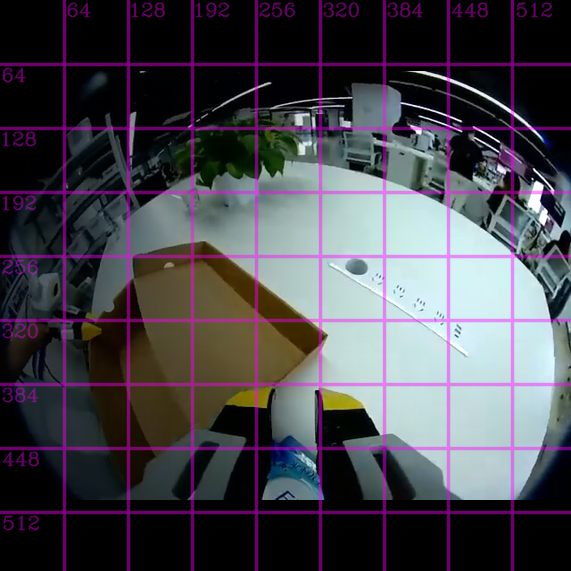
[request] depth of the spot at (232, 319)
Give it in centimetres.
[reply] 24 cm from the camera.
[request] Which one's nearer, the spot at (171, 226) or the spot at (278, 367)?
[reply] The spot at (278, 367) is nearer.
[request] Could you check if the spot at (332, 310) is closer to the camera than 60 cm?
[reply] yes
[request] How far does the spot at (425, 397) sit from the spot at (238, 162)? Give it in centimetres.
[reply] I'd say 62 cm.
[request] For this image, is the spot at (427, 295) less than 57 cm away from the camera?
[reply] yes
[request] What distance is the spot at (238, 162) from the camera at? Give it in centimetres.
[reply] Depth: 38 cm.
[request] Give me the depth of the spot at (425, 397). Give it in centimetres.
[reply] Maybe 18 cm.
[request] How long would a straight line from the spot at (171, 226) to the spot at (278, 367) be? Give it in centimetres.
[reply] roughly 64 cm
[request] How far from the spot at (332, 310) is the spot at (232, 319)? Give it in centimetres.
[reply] My estimate is 14 cm.
